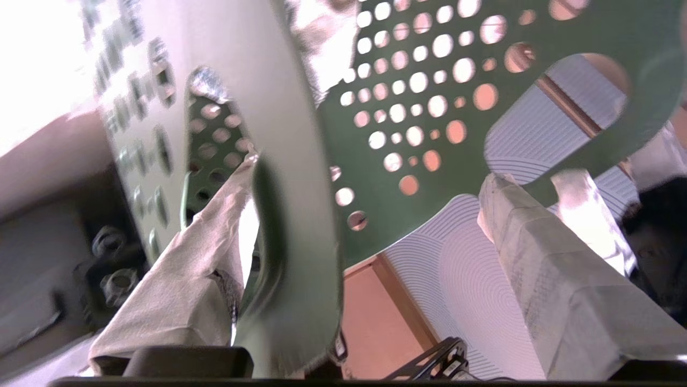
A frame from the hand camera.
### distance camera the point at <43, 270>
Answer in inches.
14 inches

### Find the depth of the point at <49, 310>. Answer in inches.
13 inches

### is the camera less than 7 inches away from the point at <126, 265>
no

